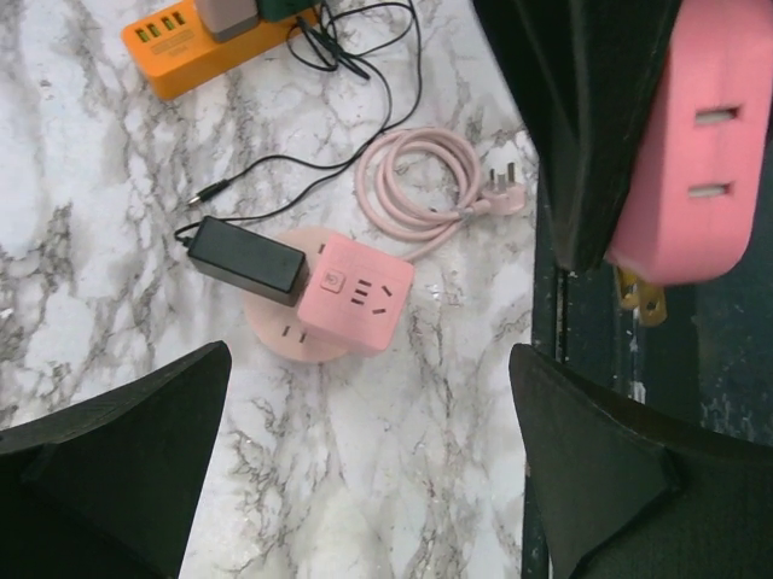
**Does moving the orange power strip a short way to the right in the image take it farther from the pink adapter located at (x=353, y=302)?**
no

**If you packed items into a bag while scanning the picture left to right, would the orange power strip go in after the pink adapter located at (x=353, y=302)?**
no

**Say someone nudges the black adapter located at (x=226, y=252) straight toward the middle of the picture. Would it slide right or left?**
right

